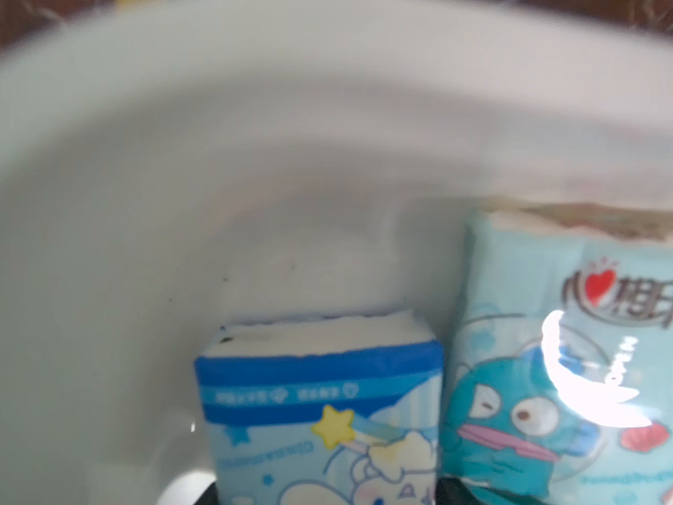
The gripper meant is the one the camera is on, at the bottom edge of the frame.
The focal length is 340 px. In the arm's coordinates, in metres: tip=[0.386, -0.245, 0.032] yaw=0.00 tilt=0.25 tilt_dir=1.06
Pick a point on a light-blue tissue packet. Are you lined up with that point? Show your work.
Light-blue tissue packet: at (608, 337)
Going straight down, the gripper lands at: (333, 494)
Gap right in the image ≈ 0.052 m
Gap up in the image ≈ 0.049 m
Image right, in the arm's axes = (cos(yaw), sin(yaw)) = (cos(0.00), sin(0.00)) = (1.000, 0.000)
Image up, in the arm's axes = (-sin(yaw), cos(yaw)) = (0.000, 1.000)
Move = gap right * image right + gap up * image up = 0.052 * (1.000, 0.000) + 0.049 * (0.000, 1.000) = (0.052, 0.049) m
Target = tip + move = (0.386, -0.245) + (0.052, 0.049) = (0.438, -0.196) m
Distance to move = sqrt(0.052^2 + 0.049^2) = 0.071 m
Lined up (within 0.02 m)? 0.071 >= 0.02, so no
